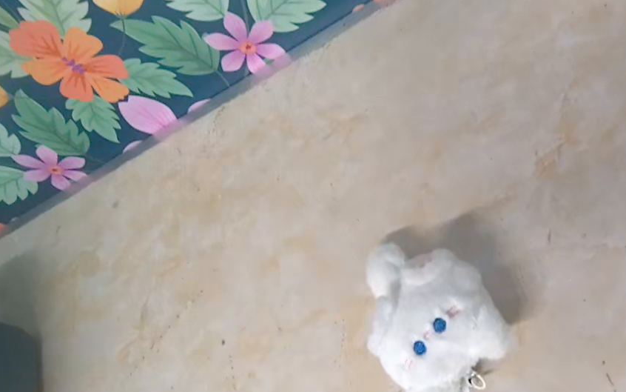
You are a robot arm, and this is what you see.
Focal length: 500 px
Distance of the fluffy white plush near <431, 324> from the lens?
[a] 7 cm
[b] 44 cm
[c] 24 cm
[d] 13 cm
c
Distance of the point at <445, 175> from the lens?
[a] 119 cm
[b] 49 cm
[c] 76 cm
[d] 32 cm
d
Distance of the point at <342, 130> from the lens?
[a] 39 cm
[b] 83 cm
a
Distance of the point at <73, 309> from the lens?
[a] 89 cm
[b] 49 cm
b
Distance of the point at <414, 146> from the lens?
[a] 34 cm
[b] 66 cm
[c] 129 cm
a
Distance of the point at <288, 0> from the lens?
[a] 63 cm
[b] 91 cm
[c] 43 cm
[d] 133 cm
c
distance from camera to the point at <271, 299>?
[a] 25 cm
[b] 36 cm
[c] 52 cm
b
